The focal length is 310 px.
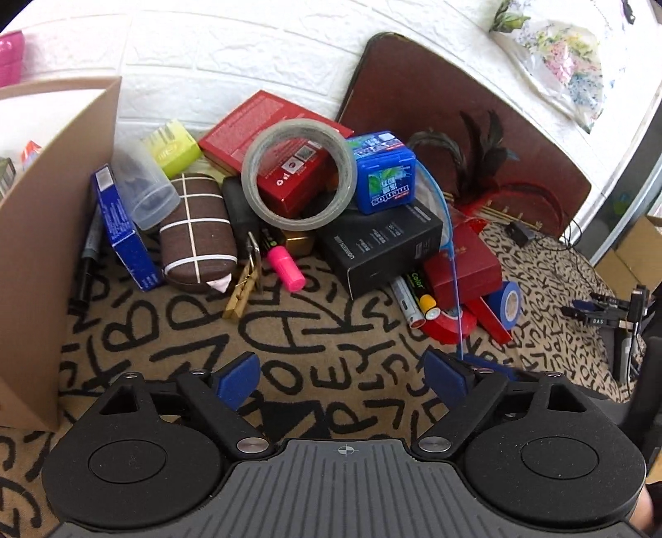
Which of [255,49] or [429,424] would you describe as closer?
[429,424]

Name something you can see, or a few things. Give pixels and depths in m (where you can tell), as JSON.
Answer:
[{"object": "black carton", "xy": [383, 248], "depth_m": 0.249}, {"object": "cardboard container", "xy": [46, 232]}, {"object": "lettered cloth", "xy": [290, 331], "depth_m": 0.226}, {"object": "clear tape roll", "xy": [298, 179]}]

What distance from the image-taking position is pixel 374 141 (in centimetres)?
25.3

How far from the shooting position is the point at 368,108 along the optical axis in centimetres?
39.9

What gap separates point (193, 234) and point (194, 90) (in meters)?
0.250

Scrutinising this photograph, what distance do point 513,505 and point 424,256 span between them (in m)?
0.256

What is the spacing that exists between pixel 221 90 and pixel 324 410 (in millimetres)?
389

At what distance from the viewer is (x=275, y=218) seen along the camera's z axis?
22.9 cm

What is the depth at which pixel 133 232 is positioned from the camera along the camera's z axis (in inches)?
6.16

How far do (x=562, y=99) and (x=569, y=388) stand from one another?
69.3cm

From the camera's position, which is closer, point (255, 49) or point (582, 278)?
point (255, 49)

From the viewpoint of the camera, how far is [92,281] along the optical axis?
0.566 feet

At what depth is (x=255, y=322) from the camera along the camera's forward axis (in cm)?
21.9

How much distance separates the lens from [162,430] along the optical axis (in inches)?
2.35

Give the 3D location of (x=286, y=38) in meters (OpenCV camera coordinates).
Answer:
(-0.073, -0.311, 0.300)

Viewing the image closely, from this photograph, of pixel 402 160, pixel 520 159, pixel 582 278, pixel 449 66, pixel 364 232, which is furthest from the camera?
pixel 582 278

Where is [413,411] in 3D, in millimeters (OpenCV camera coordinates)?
(54, 100, 217)

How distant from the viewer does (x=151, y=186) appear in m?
0.198
